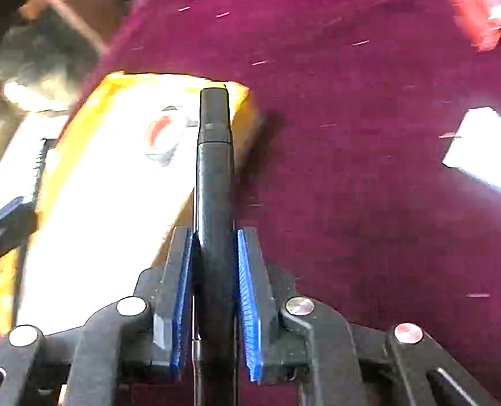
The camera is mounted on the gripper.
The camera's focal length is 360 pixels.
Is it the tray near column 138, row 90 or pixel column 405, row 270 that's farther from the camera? tray near column 138, row 90
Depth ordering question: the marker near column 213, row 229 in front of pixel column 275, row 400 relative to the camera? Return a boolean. True
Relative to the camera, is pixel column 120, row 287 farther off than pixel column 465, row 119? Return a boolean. True
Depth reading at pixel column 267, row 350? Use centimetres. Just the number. 7.2
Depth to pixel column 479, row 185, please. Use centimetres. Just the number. 18.1
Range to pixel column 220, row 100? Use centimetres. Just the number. 14.4
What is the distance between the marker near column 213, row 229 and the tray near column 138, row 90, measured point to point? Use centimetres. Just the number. 28.1
